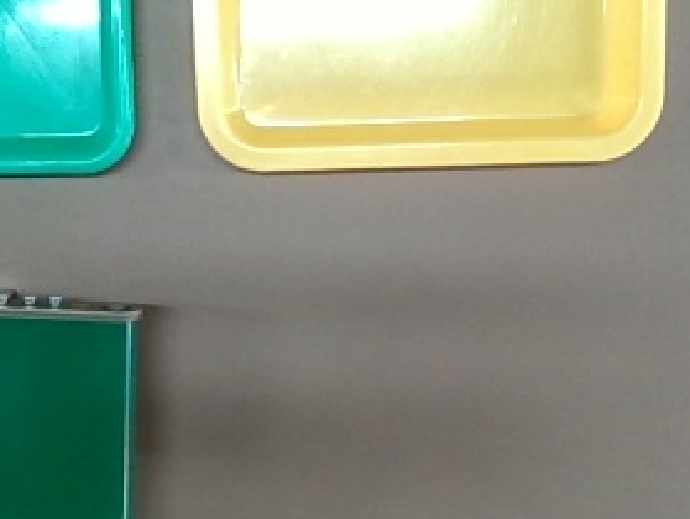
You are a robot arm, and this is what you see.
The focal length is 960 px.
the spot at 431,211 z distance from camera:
579 millimeters
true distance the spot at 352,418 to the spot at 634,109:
248 millimeters
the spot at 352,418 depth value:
594 millimeters
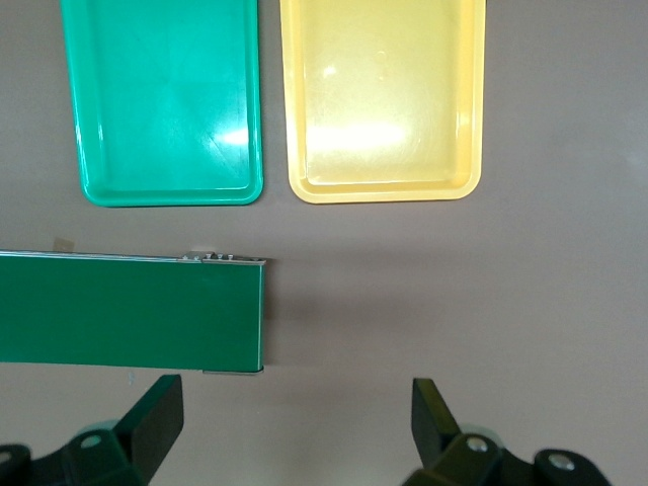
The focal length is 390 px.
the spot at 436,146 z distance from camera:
557 millimeters
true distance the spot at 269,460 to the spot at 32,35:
711 millimeters
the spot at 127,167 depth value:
559 millimeters
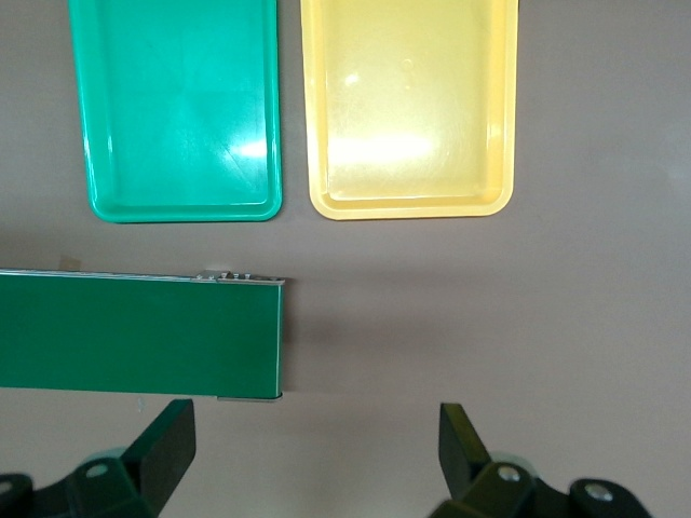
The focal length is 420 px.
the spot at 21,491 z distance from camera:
98 millimeters
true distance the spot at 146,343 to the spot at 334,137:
358 millimeters
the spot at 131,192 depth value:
564 millimeters
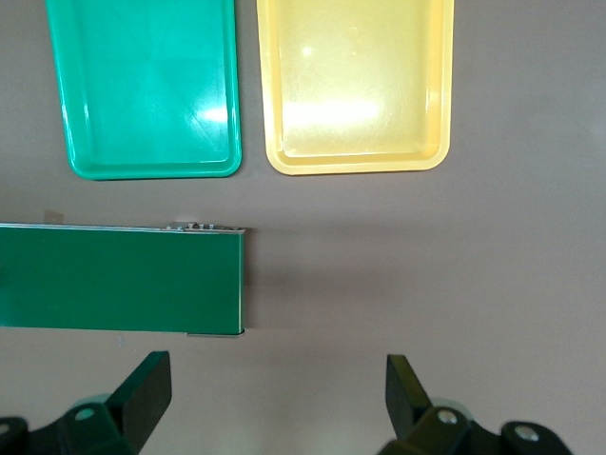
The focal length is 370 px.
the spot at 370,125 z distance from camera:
549 millimeters
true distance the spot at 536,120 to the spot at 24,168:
778 millimeters
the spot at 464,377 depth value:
621 millimeters
